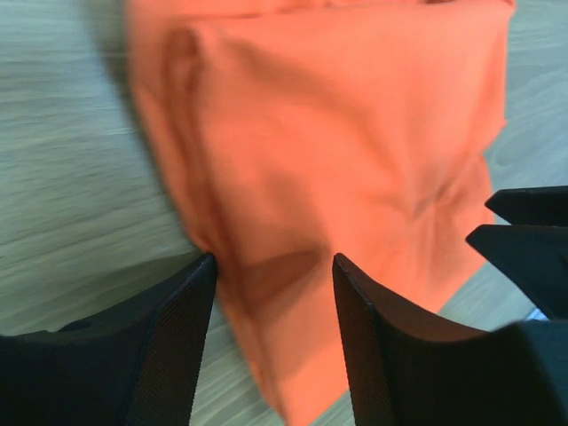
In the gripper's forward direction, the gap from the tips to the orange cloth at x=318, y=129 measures 2.9 cm.
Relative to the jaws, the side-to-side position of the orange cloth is 1.9 cm to the right.
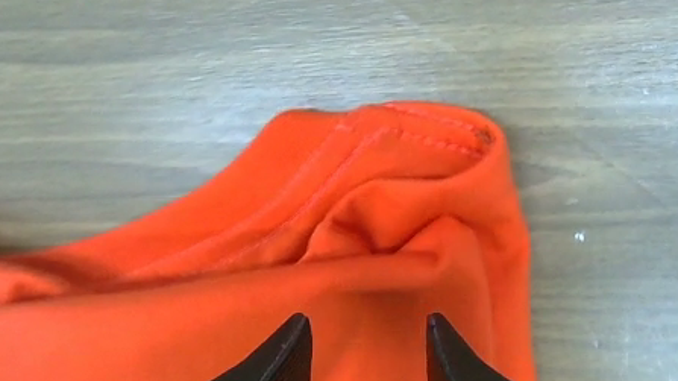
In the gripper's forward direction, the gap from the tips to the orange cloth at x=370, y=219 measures 3.9 cm.
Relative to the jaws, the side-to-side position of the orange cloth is 0.1 cm to the right.
